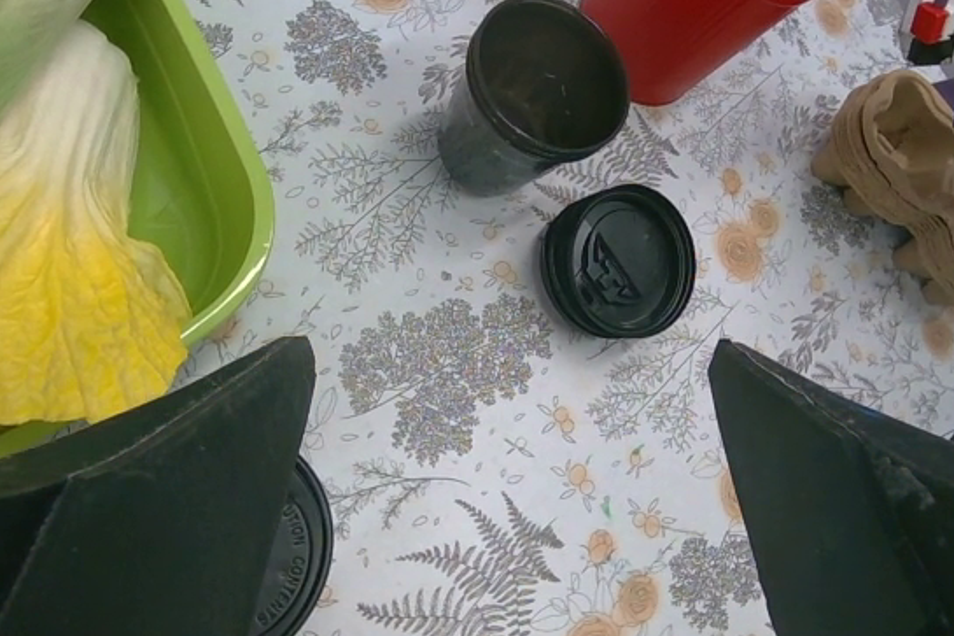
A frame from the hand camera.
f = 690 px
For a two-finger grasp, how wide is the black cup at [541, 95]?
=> 102 mm
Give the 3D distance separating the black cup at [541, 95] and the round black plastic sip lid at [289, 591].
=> 295 mm
